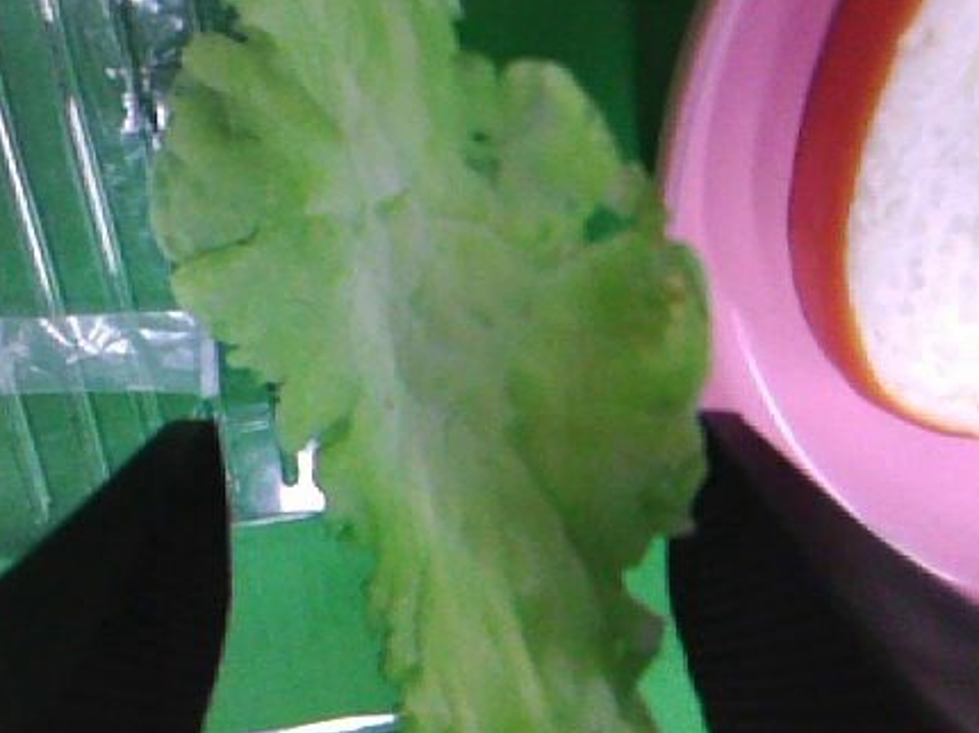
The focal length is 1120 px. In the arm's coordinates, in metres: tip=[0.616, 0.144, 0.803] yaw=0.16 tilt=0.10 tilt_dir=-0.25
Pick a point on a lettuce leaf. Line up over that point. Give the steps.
Lettuce leaf: at (410, 226)
Spot straight below the gripper: (443, 496)
Offset right in the image ≈ -0.003 m
Offset up in the image ≈ 0.028 m
Image right, in the arm's axes = (cos(yaw), sin(yaw)) = (cos(0.16), sin(0.16)) = (0.987, 0.159)
Image up, in the arm's axes = (-sin(yaw), cos(yaw)) = (-0.159, 0.987)
Move = offset right × image right + offset up × image up = -0.003 × (0.987, 0.159) + 0.028 × (-0.159, 0.987) = (-0.007, 0.027) m
Target = tip + move = (0.616, 0.144) + (-0.007, 0.027) = (0.609, 0.171) m
Distance to move = √((-0.007)² + 0.027²) = 0.028 m
Lined up before the move (within 0.02 m)? 0.028 ≥ 0.02, so no
